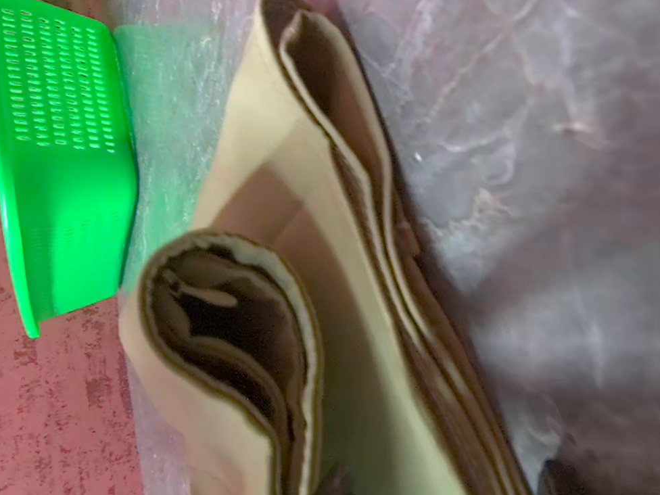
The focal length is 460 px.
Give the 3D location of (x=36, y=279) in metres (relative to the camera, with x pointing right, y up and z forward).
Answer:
(-0.280, -0.029, 0.542)

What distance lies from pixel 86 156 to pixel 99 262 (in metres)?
0.157

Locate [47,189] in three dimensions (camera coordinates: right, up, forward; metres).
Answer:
(-0.226, 0.047, 0.450)

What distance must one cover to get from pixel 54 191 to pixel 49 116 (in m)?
0.062

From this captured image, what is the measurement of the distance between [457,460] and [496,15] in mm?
93

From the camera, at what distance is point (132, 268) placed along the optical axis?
0.599 meters

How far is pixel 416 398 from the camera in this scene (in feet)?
0.360

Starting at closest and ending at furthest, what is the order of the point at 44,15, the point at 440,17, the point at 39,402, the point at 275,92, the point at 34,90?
the point at 440,17, the point at 275,92, the point at 34,90, the point at 44,15, the point at 39,402

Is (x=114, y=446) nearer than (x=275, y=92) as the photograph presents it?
No

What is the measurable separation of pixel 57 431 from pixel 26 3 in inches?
21.19

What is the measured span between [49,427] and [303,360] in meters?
0.760

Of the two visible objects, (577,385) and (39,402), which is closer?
(577,385)

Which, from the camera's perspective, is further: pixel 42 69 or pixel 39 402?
pixel 39 402

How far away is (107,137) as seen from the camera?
484mm

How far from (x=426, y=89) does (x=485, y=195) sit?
0.103 feet

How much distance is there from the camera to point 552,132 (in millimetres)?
80

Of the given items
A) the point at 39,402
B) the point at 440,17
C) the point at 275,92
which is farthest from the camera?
the point at 39,402

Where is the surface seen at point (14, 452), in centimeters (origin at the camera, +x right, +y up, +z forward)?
(-40.6, -25.8, 74.6)

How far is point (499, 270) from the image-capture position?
9.6cm

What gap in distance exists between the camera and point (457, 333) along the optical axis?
11.1 centimetres

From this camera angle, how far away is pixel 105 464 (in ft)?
2.549

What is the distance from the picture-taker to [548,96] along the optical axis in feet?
0.262

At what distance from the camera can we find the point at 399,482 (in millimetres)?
120
